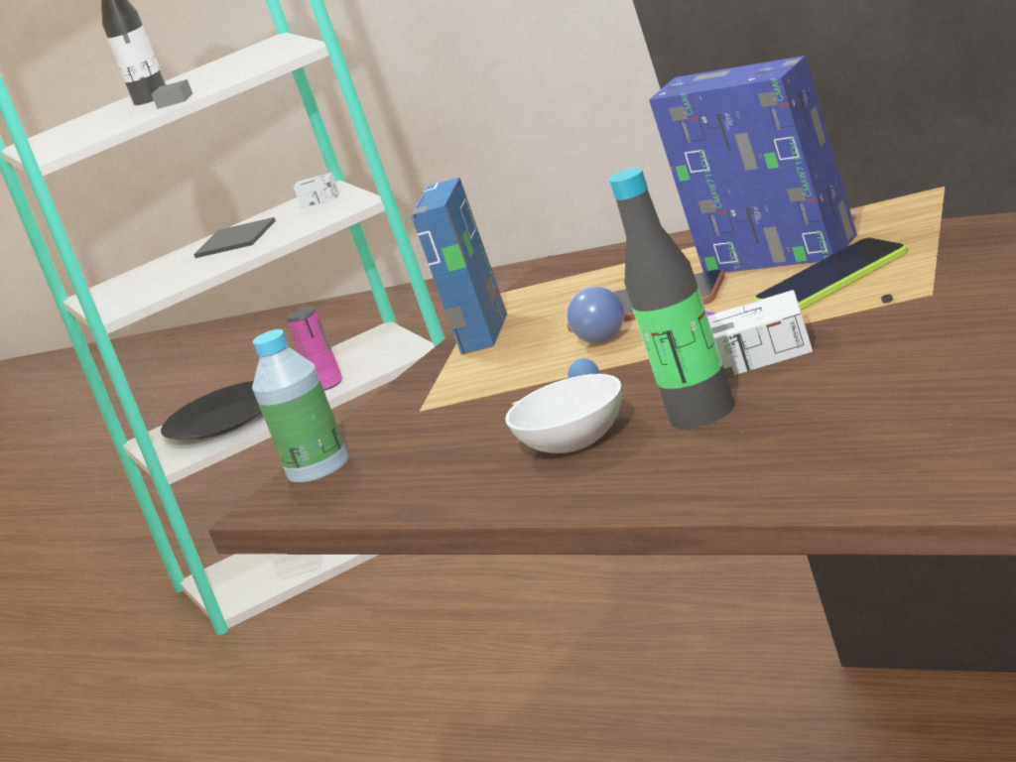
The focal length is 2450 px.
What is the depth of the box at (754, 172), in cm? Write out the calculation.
True span: about 20.3 cm
Endpoints: (724, 69), (781, 264)
Apparent span = sqrt((781 - 724)^2 + (264 - 69)^2) = 203 px
Depth = focal length * true span / apparent span = 2450 * 20.3 / 203 = 245.0 cm
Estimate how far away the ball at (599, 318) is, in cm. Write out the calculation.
True span: about 5.5 cm
Endpoints: (575, 294), (615, 334)
Apparent span = sqrt((615 - 575)^2 + (334 - 294)^2) = 57 px
Depth = focal length * true span / apparent span = 2450 * 5.5 / 57 = 236.4 cm
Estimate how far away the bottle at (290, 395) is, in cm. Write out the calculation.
True span: about 14.7 cm
Endpoints: (266, 332), (322, 475)
Apparent span = sqrt((322 - 266)^2 + (475 - 332)^2) = 154 px
Depth = focal length * true span / apparent span = 2450 * 14.7 / 154 = 233.9 cm
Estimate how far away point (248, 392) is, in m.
4.11
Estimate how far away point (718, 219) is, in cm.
246.9
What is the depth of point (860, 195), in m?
2.87
